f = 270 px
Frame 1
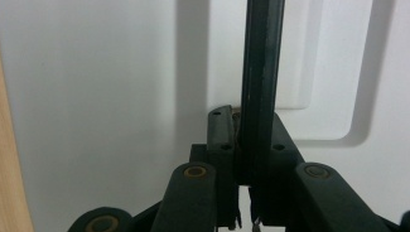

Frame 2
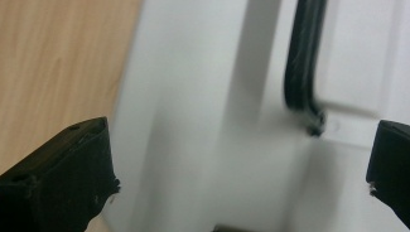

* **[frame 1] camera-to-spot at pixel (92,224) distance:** 5.9 centimetres
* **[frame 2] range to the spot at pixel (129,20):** 27.9 centimetres
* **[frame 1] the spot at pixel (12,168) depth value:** 26.5 centimetres
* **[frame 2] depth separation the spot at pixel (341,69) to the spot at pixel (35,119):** 15.4 centimetres
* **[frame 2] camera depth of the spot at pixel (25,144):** 27.1 centimetres
